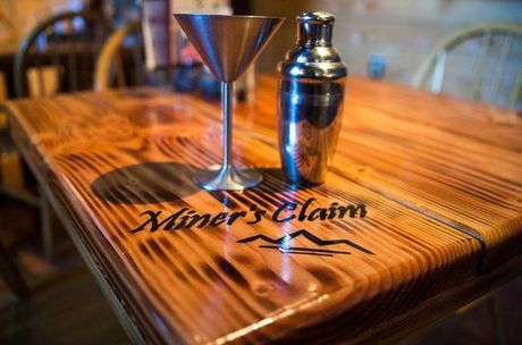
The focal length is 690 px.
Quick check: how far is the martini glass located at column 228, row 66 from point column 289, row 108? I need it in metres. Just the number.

0.076

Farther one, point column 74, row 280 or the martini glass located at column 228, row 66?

point column 74, row 280

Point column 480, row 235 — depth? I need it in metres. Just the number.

0.638

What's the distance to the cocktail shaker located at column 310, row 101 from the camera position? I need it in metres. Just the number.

0.703

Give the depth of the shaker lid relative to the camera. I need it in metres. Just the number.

0.686

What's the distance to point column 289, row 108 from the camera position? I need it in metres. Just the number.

0.717

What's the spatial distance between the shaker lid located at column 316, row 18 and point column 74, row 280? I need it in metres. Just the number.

0.569

